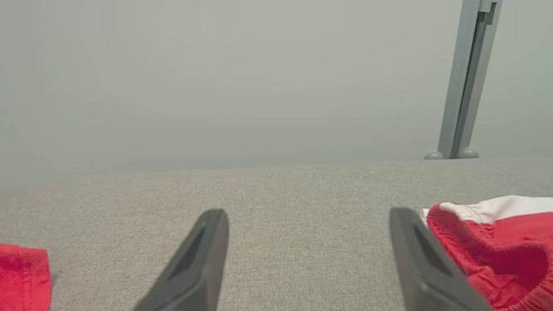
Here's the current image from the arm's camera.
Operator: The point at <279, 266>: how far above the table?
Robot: Around 0.0 cm.
